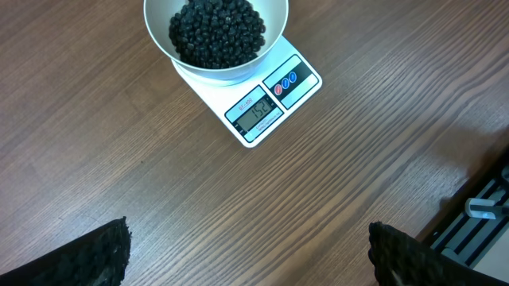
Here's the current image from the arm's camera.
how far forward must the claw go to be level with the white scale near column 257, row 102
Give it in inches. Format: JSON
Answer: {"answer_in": 11.1}
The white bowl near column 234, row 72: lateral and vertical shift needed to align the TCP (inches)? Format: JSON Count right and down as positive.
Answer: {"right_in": -1.0, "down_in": -0.6}
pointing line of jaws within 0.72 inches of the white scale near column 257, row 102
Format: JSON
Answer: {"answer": false}
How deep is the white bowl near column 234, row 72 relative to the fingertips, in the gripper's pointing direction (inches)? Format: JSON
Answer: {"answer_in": 9.2}
